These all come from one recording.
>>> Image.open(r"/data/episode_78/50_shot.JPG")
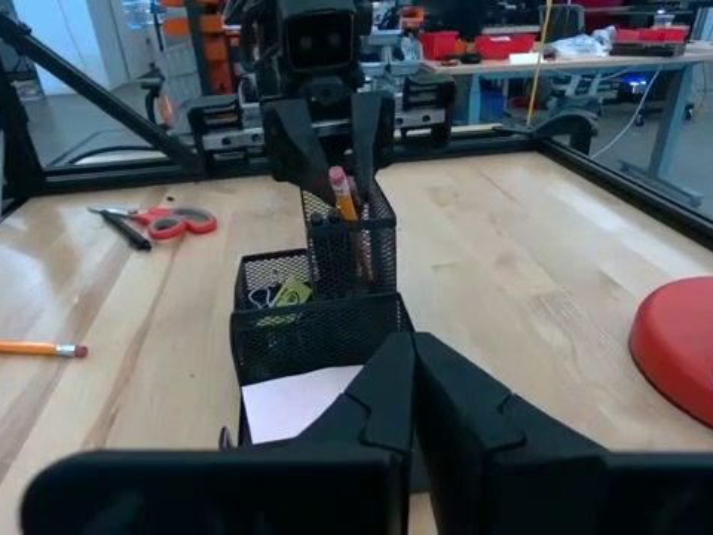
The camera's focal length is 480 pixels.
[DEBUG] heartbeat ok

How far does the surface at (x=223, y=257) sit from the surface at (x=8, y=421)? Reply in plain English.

They're about 21.3 centimetres apart.

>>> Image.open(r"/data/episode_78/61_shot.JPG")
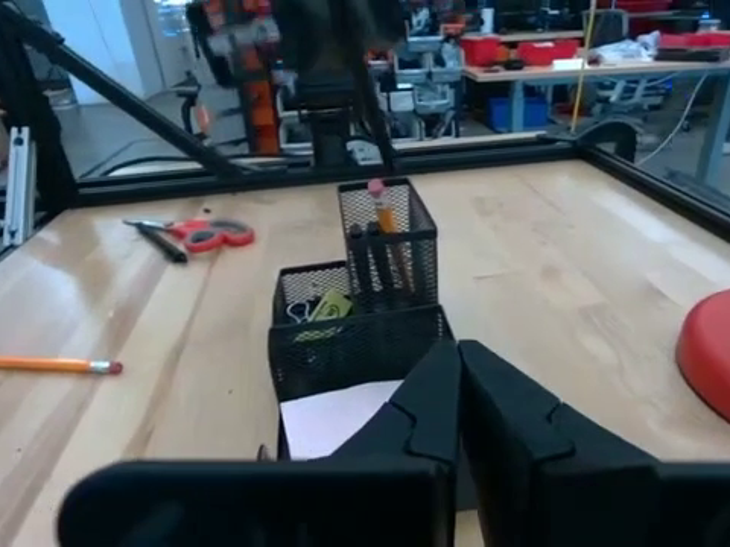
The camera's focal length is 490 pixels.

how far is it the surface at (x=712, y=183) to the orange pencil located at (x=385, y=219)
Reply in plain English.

It's about 293.2 centimetres.

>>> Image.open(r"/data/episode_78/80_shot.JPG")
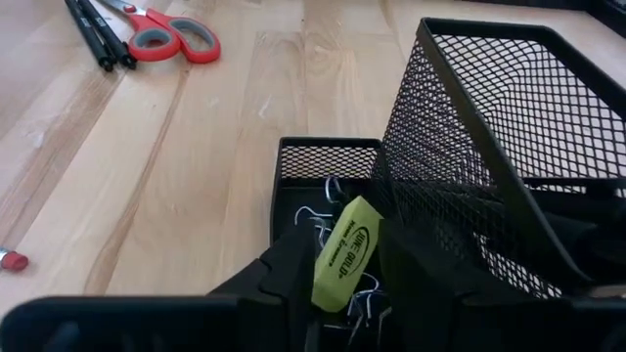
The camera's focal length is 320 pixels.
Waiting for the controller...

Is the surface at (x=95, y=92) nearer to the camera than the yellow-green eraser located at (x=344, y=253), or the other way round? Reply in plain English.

the yellow-green eraser located at (x=344, y=253)

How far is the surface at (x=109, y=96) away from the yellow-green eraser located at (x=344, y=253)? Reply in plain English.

It's about 19.9 centimetres.

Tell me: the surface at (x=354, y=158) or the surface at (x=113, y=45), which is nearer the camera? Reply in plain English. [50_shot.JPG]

The surface at (x=354, y=158) is nearer the lens.

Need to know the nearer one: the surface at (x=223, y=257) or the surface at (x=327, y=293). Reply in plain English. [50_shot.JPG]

Should be the surface at (x=327, y=293).

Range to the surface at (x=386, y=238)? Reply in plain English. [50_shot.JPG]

About 27.6 centimetres.

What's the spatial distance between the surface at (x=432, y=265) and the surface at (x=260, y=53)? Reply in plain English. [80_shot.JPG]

Approximately 25.1 centimetres.

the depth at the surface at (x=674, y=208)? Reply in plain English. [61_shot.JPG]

It's 50.1 centimetres away.

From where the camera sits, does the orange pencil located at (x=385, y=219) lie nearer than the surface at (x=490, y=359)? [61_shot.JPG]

No

